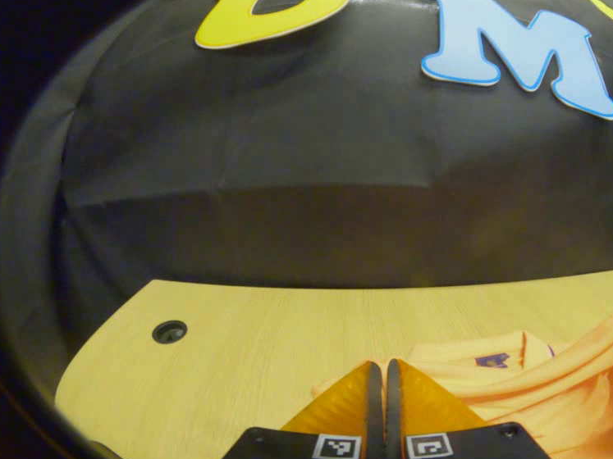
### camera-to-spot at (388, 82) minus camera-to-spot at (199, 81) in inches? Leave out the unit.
-2.2

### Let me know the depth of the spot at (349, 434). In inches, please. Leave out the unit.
2.6

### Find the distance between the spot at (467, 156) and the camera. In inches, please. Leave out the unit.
11.6

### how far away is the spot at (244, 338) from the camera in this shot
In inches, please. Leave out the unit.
11.6

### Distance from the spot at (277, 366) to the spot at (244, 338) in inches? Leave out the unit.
2.6

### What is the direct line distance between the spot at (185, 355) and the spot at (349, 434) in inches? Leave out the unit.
10.7

